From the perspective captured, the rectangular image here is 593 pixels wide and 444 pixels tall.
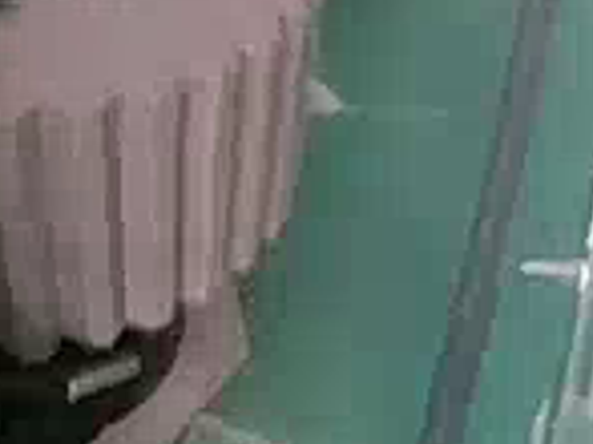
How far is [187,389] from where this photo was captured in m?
0.20

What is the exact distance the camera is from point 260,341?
0.23 meters

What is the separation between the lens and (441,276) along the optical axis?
0.584 feet

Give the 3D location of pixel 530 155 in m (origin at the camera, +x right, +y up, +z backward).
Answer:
(0.045, 0.013, -0.162)

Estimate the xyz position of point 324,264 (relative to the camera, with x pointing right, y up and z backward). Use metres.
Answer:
(0.008, -0.010, -0.220)

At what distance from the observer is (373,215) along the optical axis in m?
0.21

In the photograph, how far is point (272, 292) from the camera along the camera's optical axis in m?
0.24

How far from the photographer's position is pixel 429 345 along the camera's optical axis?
0.574ft

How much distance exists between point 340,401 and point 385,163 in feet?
0.19

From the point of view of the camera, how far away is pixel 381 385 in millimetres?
185

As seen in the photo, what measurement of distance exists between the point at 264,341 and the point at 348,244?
0.04m

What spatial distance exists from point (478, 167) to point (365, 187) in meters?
0.04

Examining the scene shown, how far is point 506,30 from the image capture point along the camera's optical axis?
0.18 m

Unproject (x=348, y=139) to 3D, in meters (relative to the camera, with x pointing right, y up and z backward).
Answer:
(0.014, 0.021, -0.229)

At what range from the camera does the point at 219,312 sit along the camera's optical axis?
20.2 cm

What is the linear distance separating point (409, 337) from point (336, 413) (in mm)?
25
